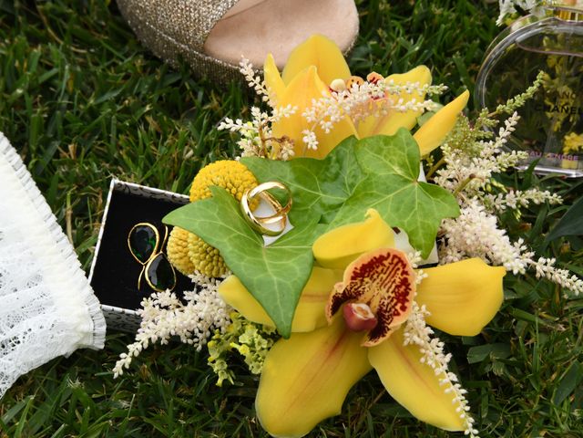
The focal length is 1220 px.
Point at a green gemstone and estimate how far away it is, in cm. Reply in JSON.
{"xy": [161, 273], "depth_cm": 54.2}
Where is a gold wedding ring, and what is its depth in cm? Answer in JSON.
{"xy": [273, 204], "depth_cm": 47.8}
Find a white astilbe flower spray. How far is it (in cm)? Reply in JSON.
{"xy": [324, 110], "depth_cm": 48.2}
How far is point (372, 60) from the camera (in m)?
0.660
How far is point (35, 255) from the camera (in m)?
0.545
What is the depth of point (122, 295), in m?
0.543
